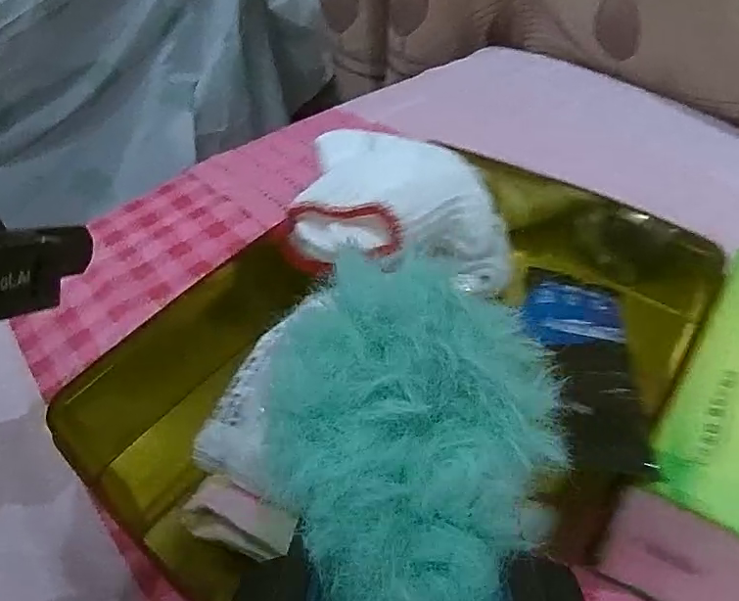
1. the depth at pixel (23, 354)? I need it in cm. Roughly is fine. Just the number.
30
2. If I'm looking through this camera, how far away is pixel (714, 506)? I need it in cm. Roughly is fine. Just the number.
13
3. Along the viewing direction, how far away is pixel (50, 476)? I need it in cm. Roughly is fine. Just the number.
24
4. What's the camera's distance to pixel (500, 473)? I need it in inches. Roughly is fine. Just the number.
4
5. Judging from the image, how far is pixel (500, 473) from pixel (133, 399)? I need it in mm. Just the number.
173
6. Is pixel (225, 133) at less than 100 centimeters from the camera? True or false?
true
